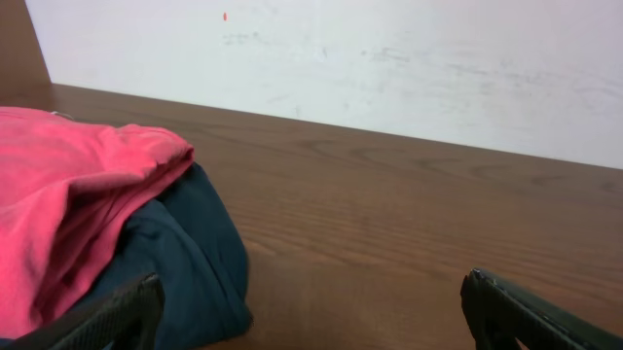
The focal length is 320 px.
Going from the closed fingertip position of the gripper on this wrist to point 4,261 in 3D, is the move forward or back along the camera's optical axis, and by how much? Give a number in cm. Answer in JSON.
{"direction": "forward", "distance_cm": 6.4}

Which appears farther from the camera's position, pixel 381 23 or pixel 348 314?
pixel 381 23

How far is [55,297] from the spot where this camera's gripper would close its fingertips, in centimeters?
18.5

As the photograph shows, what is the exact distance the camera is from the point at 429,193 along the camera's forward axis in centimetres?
45.3

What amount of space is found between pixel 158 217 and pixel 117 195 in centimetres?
3.5

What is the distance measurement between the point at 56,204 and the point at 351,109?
488 millimetres

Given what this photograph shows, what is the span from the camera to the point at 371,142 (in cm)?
57.1

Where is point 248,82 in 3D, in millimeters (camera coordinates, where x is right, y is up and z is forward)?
(-120, 172, 582)

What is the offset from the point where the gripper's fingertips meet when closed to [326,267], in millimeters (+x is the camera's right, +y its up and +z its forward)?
(14, -59, 220)

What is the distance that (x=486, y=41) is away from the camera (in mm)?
515

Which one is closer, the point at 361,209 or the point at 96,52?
the point at 361,209

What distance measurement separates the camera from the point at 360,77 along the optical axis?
56.1 cm

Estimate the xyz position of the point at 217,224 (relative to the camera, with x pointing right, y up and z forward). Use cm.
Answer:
(-9.1, -4.6, 29.9)

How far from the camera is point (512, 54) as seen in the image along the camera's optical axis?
0.52m

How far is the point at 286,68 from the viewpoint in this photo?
0.56 metres

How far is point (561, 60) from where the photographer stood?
52.1 cm

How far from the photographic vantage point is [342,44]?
1.757ft

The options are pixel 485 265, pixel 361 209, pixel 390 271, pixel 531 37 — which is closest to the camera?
pixel 390 271

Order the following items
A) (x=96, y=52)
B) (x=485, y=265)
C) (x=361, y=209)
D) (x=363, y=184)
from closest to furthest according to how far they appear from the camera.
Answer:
1. (x=485, y=265)
2. (x=361, y=209)
3. (x=363, y=184)
4. (x=96, y=52)

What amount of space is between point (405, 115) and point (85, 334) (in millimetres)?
588

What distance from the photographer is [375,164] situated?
50.4 cm

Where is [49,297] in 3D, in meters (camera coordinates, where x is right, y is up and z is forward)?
(-0.156, -0.072, 0.184)

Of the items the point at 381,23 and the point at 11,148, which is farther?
the point at 381,23

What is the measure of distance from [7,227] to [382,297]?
0.27 meters

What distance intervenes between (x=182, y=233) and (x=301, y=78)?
401mm

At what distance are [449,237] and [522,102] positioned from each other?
346 mm

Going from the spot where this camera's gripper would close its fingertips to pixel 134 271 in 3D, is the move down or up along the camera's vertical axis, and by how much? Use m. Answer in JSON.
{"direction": "down", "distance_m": 0.035}
